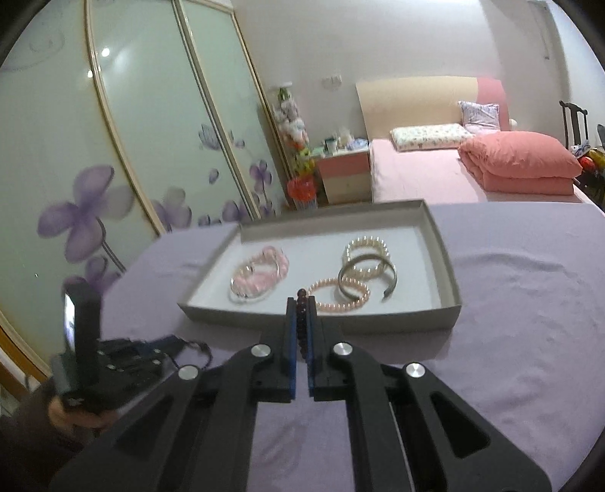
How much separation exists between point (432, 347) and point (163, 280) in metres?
0.464

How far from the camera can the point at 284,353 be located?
0.081 meters

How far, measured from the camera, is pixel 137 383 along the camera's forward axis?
0.469 ft

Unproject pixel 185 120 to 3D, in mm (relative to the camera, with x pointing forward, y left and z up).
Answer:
(1126, 694, 750)

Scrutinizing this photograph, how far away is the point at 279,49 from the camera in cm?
162.1

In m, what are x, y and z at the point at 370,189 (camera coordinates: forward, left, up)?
(1.925, -0.581, 0.488)

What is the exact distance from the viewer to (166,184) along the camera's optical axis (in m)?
1.032

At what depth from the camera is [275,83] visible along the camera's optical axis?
185.4cm

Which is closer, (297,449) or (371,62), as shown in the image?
(297,449)

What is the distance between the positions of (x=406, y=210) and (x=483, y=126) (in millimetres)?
1960

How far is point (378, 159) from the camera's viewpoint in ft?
4.973

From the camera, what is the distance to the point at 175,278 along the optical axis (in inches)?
15.82

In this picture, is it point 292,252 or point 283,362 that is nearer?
point 283,362

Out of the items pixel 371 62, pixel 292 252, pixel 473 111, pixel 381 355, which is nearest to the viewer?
pixel 381 355

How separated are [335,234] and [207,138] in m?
1.345

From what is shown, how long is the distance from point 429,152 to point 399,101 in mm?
630

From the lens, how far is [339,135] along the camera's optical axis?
2023mm
